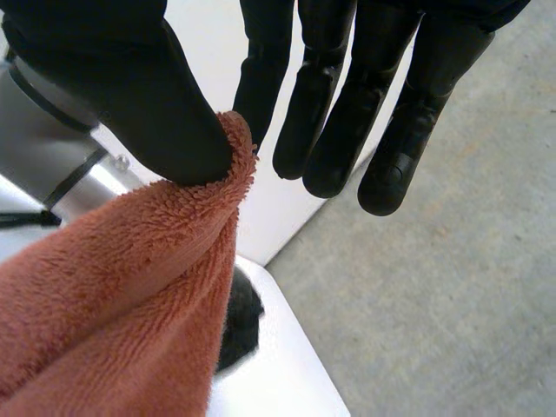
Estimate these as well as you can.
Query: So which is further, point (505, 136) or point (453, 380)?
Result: point (505, 136)
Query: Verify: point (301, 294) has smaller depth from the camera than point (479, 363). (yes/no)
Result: No.
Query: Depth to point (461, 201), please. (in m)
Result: 0.753
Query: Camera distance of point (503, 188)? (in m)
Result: 0.706
